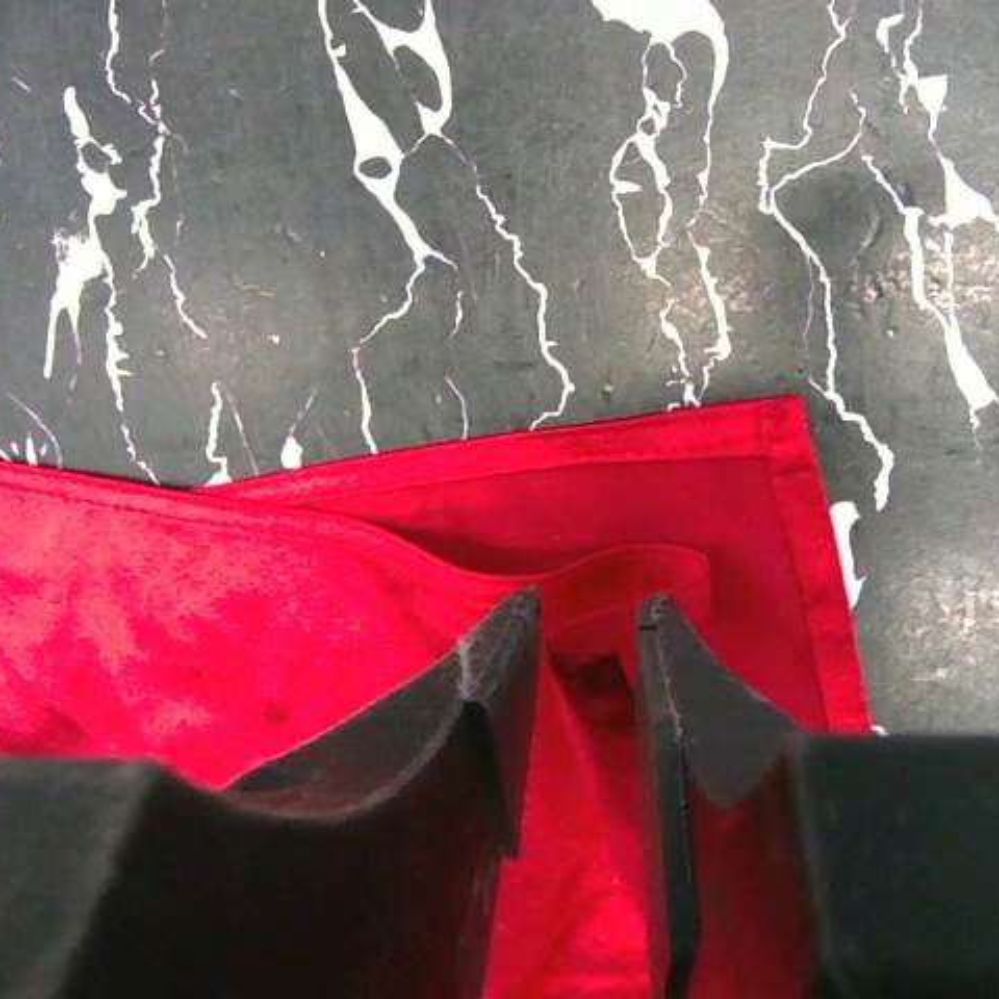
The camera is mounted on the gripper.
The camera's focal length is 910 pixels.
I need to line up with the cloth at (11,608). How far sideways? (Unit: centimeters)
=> 14.8 centimeters to the left
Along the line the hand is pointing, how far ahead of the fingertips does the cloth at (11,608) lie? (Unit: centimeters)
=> 4.6 centimeters
